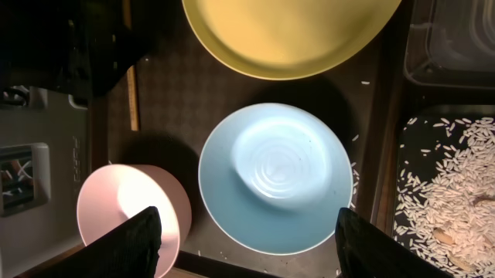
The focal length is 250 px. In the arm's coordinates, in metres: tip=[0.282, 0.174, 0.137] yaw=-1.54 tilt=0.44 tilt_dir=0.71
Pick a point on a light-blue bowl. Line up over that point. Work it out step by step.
Light-blue bowl: at (275, 173)
Going straight down, the gripper lands at: (289, 162)
Error right in the picture ≈ -0.013 m
Error up in the picture ≈ -0.013 m
Picture right, in the arm's axes = (cos(yaw), sin(yaw)) = (cos(-1.54), sin(-1.54)) = (0.031, -1.000)
Picture up, in the arm's axes = (-sin(yaw), cos(yaw)) = (1.000, 0.031)
Move = error right × picture right + error up × picture up = -0.013 × (0.031, -1.000) + (-0.013) × (1.000, 0.031) = (-0.013, 0.013) m
Goal = tip + move = (0.282, 0.174) + (-0.013, 0.013) = (0.269, 0.187) m
Distance to move = √((-0.013)² + 0.013²) = 0.018 m
Already lined up (within 0.02 m)? 0.018 < 0.02, so yes
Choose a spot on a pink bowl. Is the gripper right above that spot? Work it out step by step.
Pink bowl: at (124, 188)
Going straight down, the gripper lands at: (289, 162)
Error right in the picture ≈ -0.187 m
Error up in the picture ≈ -0.043 m
Picture right, in the arm's axes = (cos(yaw), sin(yaw)) = (cos(-1.54), sin(-1.54)) = (0.031, -1.000)
Picture up, in the arm's axes = (-sin(yaw), cos(yaw)) = (1.000, 0.031)
Move = error right × picture right + error up × picture up = -0.187 × (0.031, -1.000) + (-0.043) × (1.000, 0.031) = (-0.049, 0.186) m
Goal = tip + move = (0.282, 0.174) + (-0.049, 0.186) = (0.233, 0.360) m
Distance to move = √((-0.049)² + 0.186²) = 0.192 m
Lined up (within 0.02 m)? 0.192 ≥ 0.02, so no
